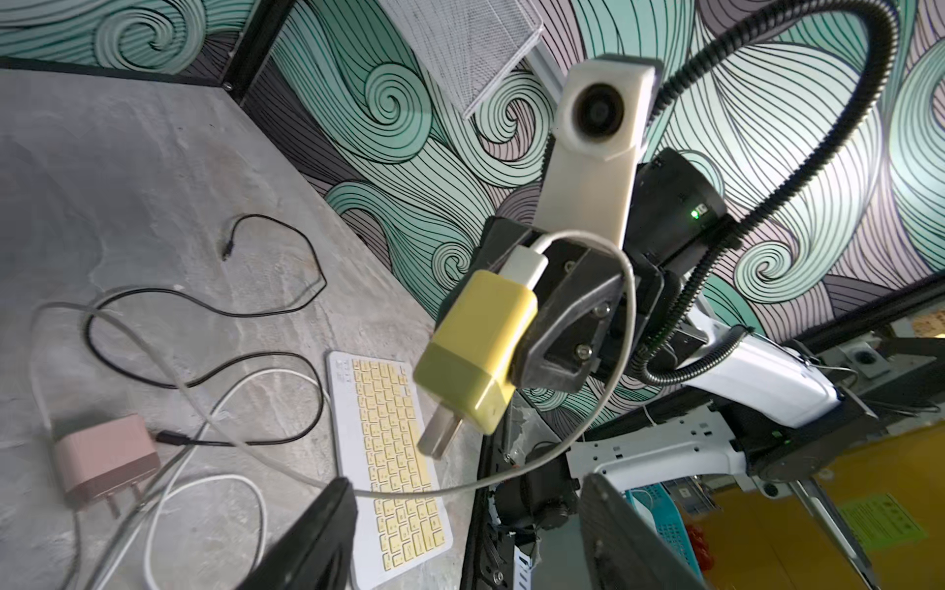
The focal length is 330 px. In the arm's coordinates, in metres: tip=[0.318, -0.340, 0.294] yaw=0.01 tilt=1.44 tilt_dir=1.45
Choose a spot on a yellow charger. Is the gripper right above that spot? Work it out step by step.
Yellow charger: at (481, 347)
Spot straight below the gripper: below the image
Error right in the image ≈ -0.013 m
Error up in the image ≈ 0.030 m
Image right, in the arm's axes = (cos(yaw), sin(yaw)) = (cos(0.01), sin(0.01)) = (1.000, 0.010)
Image up, in the arm's axes = (-sin(yaw), cos(yaw)) = (-0.010, 1.000)
Move = error right * image right + error up * image up = -0.013 * (1.000, 0.010) + 0.030 * (-0.010, 1.000) = (-0.013, 0.030) m
New position = tip + move = (0.318, -0.340) + (-0.013, 0.030) = (0.305, -0.310) m
Length of the move = sqrt((-0.013)^2 + 0.030^2) = 0.033 m
Lined up (within 0.02 m)? 0.033 >= 0.02, so no
